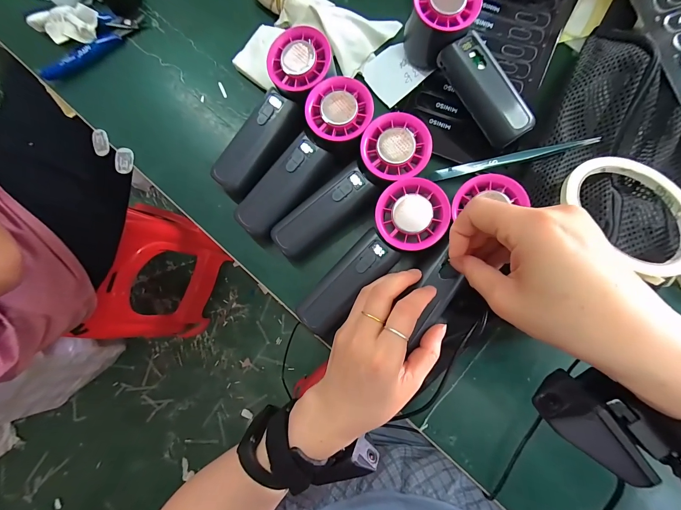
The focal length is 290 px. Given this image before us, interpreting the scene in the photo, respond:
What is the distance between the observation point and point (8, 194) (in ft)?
1.288

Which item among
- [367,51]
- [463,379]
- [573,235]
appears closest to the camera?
[573,235]

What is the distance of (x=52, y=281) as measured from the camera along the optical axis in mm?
400

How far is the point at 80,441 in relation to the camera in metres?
0.928

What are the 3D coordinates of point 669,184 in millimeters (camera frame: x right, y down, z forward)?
(244, -53, 213)

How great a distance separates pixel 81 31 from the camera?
0.315 metres

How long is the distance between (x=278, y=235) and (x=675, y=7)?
399 mm

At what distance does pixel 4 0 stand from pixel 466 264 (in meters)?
0.590

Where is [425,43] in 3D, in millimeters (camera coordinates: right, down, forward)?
(81, -201, 271)

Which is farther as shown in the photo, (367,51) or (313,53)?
(367,51)

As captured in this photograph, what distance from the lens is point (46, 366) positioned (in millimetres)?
676

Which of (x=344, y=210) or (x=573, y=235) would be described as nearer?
(x=573, y=235)

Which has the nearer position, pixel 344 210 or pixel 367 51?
pixel 344 210

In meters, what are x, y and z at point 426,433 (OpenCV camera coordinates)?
(0.077, 0.160, 0.257)

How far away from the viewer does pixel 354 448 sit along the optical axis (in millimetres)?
245

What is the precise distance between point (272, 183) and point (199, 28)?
225mm

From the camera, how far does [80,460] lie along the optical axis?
0.937 meters

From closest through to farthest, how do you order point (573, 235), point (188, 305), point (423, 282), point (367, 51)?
1. point (573, 235)
2. point (423, 282)
3. point (367, 51)
4. point (188, 305)

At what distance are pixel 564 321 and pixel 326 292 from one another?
6.28 inches

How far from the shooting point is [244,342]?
976 mm

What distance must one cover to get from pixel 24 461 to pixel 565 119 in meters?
1.609

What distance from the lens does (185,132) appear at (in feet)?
1.016

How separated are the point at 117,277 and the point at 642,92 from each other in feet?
2.730
